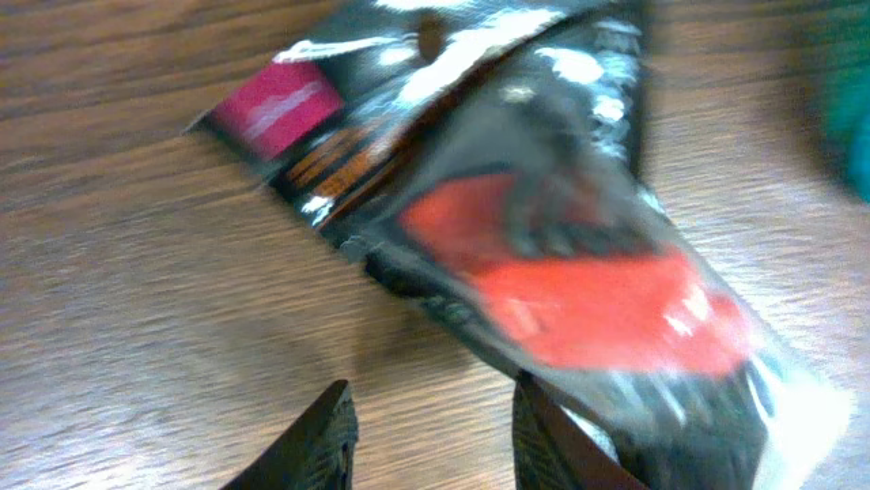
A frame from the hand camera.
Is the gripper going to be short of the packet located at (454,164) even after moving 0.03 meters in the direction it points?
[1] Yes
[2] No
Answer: [2]
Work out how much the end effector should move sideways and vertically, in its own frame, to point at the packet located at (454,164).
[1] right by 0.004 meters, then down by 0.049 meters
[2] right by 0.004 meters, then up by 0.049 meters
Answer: [2]
